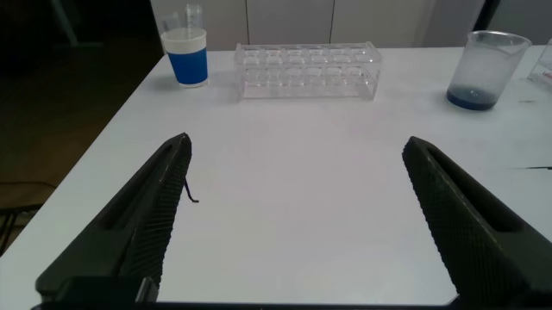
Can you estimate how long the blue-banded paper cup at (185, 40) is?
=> Around 0.101 m
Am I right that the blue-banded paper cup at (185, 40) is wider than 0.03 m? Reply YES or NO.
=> YES
